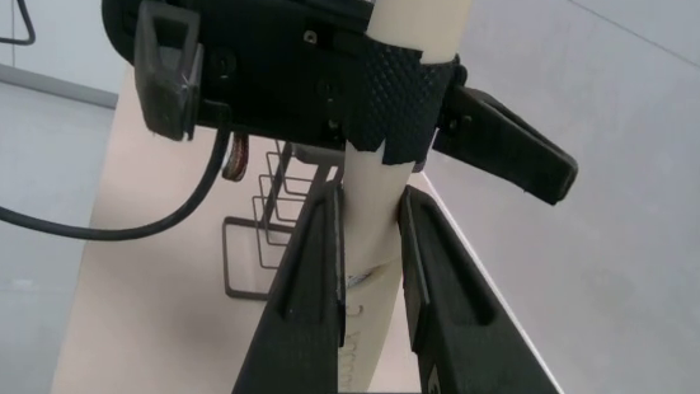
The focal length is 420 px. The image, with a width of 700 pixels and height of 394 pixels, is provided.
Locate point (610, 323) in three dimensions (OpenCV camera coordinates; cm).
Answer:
(33.6, 16.4, 53.7)

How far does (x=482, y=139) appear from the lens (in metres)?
0.128

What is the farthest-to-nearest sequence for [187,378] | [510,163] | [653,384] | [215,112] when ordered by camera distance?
[653,384] → [187,378] → [215,112] → [510,163]

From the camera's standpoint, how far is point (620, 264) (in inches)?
21.35

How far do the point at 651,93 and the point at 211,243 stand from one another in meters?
0.604

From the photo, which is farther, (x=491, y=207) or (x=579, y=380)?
(x=491, y=207)

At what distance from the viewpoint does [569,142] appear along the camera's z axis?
25.20 inches

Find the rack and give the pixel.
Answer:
(259, 230)

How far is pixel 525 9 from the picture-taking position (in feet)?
2.535

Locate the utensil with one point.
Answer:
[372,281]

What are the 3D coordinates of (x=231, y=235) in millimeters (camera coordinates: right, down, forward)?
(-158, 52, 550)

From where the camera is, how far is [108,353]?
36.7 cm

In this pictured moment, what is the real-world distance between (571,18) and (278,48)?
0.703 meters

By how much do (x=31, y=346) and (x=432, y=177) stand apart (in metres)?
1.131

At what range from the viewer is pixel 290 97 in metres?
0.154

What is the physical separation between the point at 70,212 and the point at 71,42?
0.846m

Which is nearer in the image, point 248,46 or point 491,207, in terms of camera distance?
point 248,46

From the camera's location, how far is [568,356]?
0.574 meters

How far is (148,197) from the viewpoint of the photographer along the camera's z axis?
0.533 m
